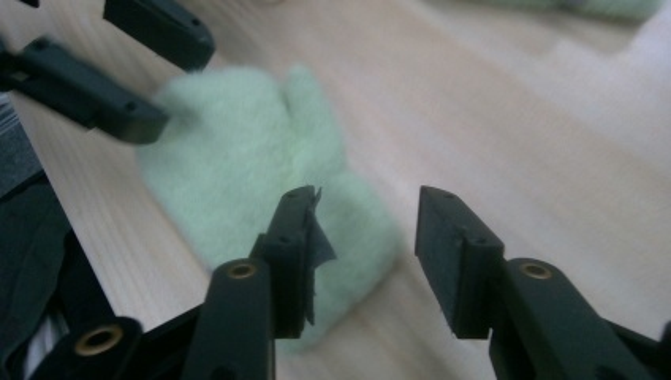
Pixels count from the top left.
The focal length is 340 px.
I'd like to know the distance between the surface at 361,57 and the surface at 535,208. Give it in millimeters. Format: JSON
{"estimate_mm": 98}
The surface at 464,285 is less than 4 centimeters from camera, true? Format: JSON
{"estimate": false}
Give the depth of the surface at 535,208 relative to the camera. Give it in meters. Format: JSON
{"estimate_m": 0.122}
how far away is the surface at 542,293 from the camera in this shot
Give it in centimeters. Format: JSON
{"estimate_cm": 6.1}
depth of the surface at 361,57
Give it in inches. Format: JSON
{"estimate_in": 6.3}
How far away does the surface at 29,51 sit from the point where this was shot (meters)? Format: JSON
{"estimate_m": 0.095}
